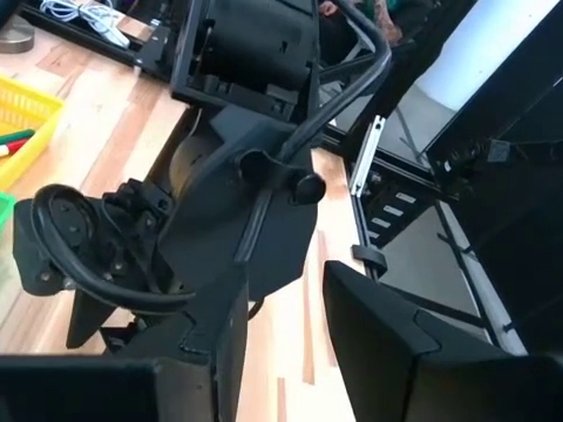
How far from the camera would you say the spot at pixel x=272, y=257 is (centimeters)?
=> That's 16.2 centimeters.
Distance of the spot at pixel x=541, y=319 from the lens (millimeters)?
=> It's 1991 millimeters away.
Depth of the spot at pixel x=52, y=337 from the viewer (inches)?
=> The spot at pixel x=52, y=337 sits about 12.1 inches away.
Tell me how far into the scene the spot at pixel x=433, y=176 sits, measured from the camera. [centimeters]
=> Close to 85.6 centimeters.
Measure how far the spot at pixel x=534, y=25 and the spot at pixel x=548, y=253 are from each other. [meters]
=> Estimated: 1.677 meters.
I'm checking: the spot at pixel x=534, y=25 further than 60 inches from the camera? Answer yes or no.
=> Yes.
